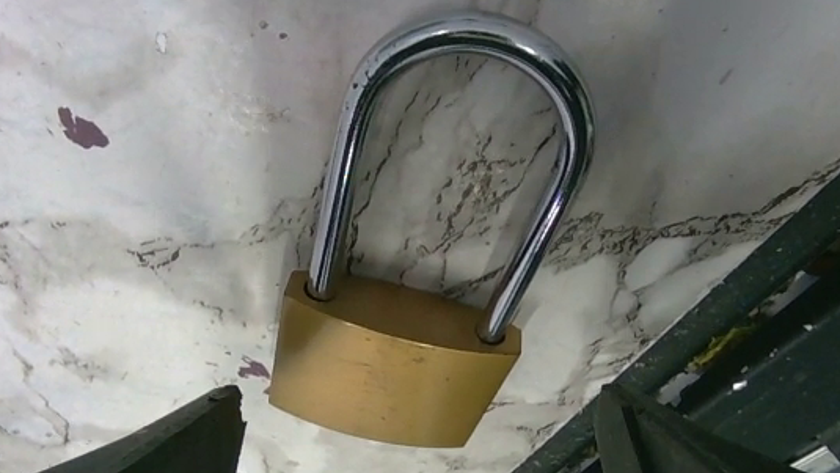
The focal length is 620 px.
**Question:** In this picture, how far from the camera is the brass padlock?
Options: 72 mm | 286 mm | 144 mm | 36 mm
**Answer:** 144 mm

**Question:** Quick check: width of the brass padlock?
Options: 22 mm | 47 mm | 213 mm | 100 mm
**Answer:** 47 mm

